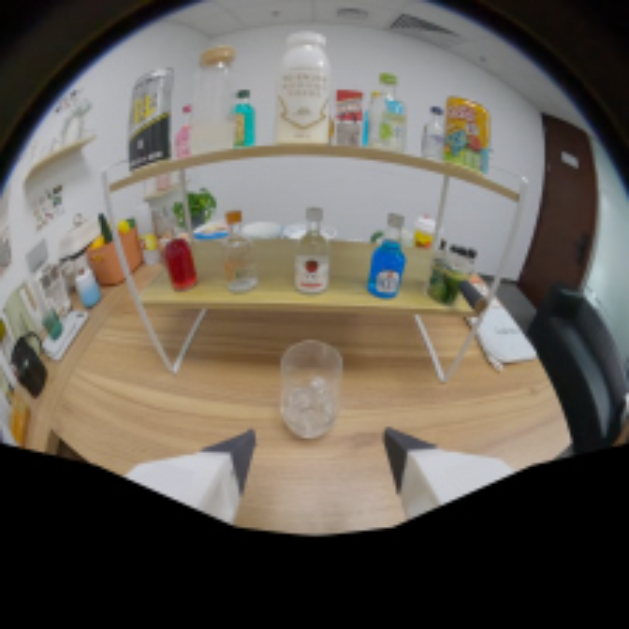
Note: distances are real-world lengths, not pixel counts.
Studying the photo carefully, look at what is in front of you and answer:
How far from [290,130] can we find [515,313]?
2.574m

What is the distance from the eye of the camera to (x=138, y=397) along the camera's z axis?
0.325 m

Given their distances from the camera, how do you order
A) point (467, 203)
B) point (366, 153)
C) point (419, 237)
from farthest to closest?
point (467, 203) > point (419, 237) > point (366, 153)

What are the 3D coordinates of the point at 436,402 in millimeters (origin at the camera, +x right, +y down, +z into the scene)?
(198, 141, 347)

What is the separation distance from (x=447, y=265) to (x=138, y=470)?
323 millimetres

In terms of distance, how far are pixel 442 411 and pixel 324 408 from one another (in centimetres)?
22.2

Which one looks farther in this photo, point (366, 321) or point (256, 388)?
point (366, 321)

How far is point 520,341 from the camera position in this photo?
43.3 centimetres

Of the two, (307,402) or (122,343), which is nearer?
(307,402)

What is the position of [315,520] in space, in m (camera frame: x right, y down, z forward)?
(0.001, 0.242, 0.213)

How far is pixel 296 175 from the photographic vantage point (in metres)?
1.744

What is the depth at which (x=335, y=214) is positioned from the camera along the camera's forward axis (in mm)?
1962

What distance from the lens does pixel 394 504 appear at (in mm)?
226

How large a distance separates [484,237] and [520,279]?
851 mm

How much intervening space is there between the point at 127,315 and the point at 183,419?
14.49 inches

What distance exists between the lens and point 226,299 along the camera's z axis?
0.281m

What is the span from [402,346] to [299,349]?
0.264m

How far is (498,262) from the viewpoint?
6.978 feet

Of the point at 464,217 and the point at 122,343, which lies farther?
the point at 464,217

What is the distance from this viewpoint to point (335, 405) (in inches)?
10.03

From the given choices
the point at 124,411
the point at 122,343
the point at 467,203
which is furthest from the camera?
the point at 467,203

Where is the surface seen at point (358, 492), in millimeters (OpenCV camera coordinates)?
(54, 220, 243)

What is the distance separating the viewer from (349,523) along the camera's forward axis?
0.686 feet
